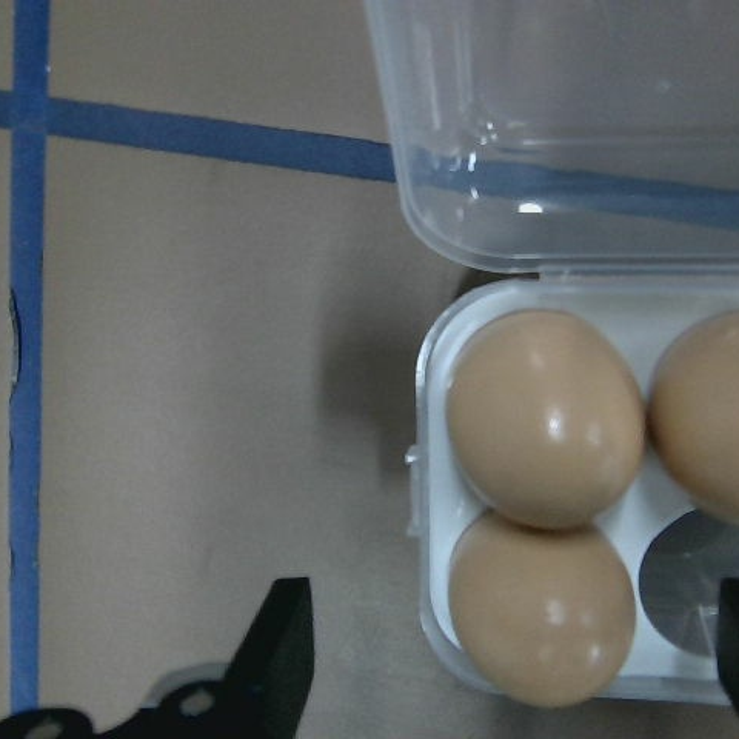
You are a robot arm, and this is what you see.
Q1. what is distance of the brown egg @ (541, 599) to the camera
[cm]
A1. 15 cm

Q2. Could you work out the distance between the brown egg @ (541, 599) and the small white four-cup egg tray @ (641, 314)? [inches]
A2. 3 in

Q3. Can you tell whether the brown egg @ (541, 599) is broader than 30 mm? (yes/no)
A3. Yes

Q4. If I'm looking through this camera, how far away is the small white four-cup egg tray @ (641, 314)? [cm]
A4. 16 cm

